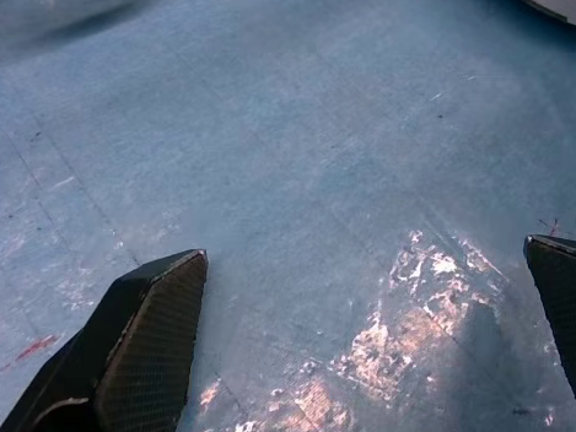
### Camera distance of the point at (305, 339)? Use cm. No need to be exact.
11 cm

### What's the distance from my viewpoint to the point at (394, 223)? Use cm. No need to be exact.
13 cm

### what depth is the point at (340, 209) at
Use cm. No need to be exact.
13 cm

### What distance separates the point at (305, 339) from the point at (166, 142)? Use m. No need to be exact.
0.06 m

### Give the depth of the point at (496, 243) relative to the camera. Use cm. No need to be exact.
13 cm

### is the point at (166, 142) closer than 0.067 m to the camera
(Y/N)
N

